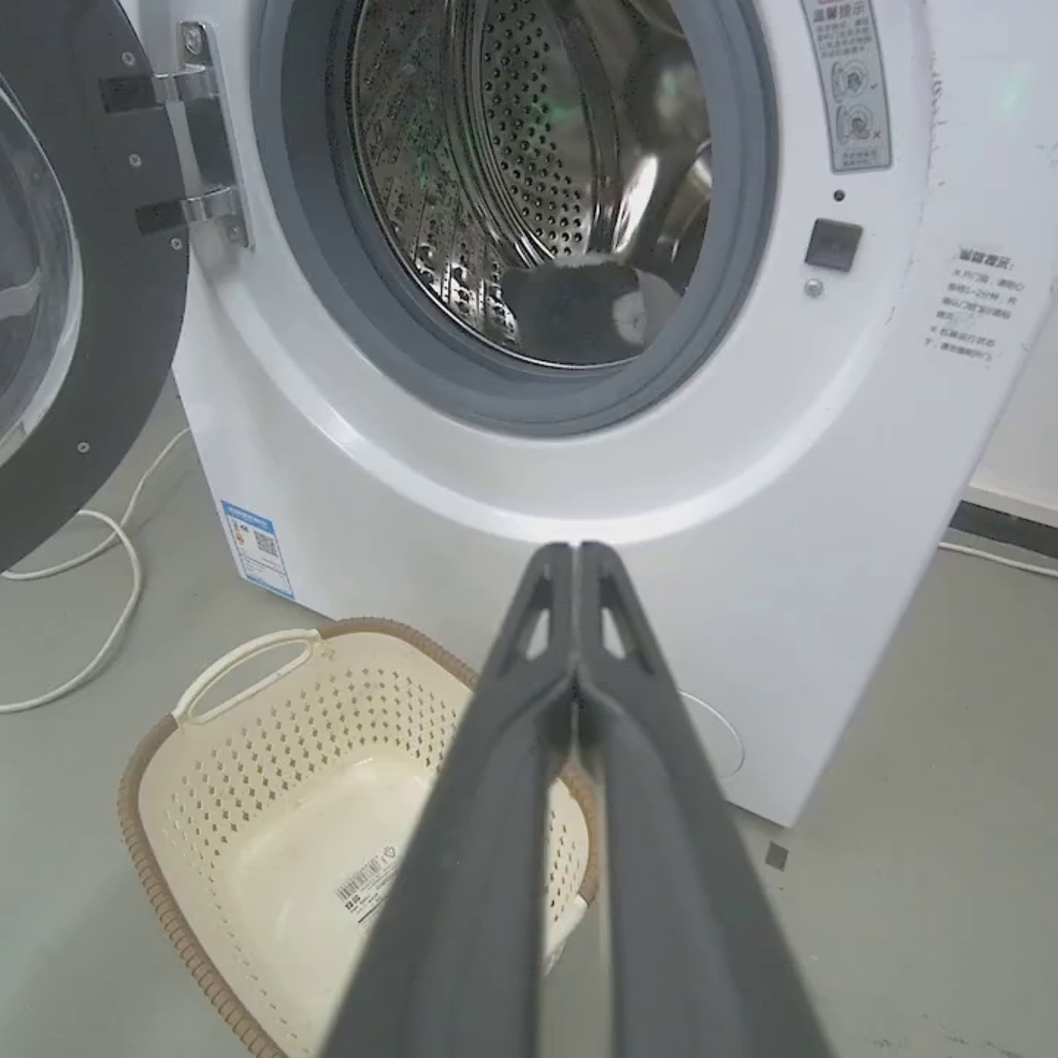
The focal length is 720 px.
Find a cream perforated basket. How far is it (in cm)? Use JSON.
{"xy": [209, 764], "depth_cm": 53.9}
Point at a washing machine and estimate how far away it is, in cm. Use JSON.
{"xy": [454, 529], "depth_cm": 57.3}
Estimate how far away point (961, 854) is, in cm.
61.1
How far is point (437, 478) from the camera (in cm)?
57.2
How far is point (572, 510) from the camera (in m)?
0.519
